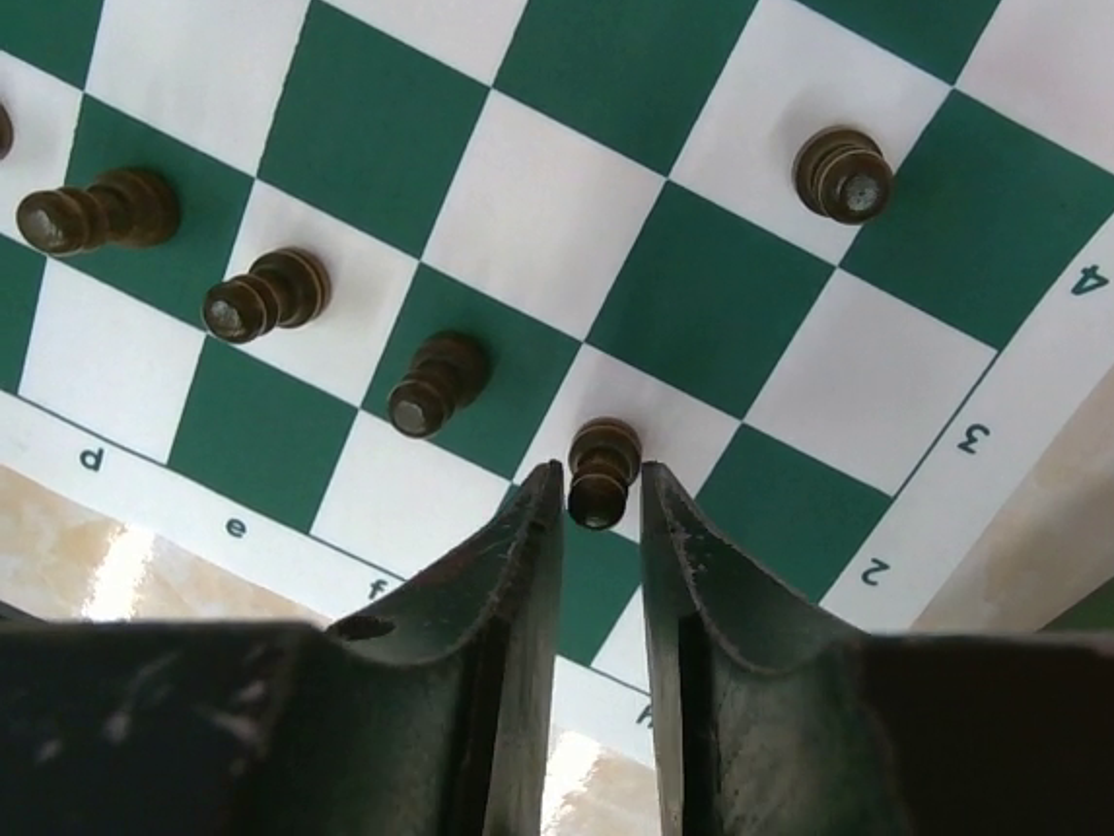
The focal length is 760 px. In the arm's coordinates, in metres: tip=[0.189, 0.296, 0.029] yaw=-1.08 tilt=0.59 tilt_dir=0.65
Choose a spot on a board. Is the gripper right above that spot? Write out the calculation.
Board: at (529, 117)
Where the gripper would land: (603, 479)
Error right in the picture: about -0.016 m
Error up in the picture: about 0.068 m
Picture right, in the arm's axes = (cos(yaw), sin(yaw)) = (cos(-1.08), sin(-1.08)) = (0.471, -0.882)
Picture up, in the arm's axes = (-sin(yaw), cos(yaw)) = (0.882, 0.471)
Move = error right * picture right + error up * picture up = -0.016 * (0.471, -0.882) + 0.068 * (0.882, 0.471) = (0.052, 0.046) m
Target = tip + move = (0.189, 0.296) + (0.052, 0.046) = (0.241, 0.342) m
Distance to move = sqrt(0.052^2 + 0.046^2) = 0.069 m
Lined up (within 0.02 m)? 0.069 >= 0.02, so no
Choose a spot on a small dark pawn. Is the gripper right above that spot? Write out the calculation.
Small dark pawn: at (127, 209)
Where the gripper would land: (603, 479)
Error right in the picture: about -0.092 m
Error up in the picture: about 0.050 m
Picture right, in the arm's axes = (cos(yaw), sin(yaw)) = (cos(-1.08), sin(-1.08)) = (0.471, -0.882)
Picture up, in the arm's axes = (-sin(yaw), cos(yaw)) = (0.882, 0.471)
Move = error right * picture right + error up * picture up = -0.092 * (0.471, -0.882) + 0.050 * (0.882, 0.471) = (0.001, 0.105) m
Target = tip + move = (0.189, 0.296) + (0.001, 0.105) = (0.190, 0.401) m
Distance to move = sqrt(0.001^2 + 0.105^2) = 0.105 m
Lined up (within 0.02 m)? 0.105 >= 0.02, so no
